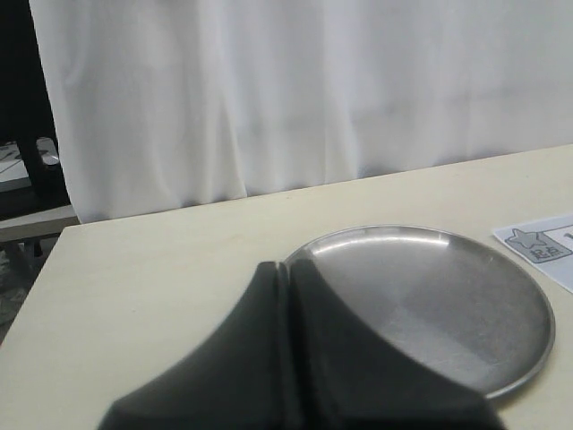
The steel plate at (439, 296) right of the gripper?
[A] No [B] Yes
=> [B] Yes
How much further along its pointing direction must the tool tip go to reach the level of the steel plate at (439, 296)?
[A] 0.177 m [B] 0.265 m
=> [B] 0.265 m
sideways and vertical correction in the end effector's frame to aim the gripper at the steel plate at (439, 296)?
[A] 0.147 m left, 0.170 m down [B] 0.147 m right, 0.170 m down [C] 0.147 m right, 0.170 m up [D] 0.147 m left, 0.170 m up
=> [B] 0.147 m right, 0.170 m down
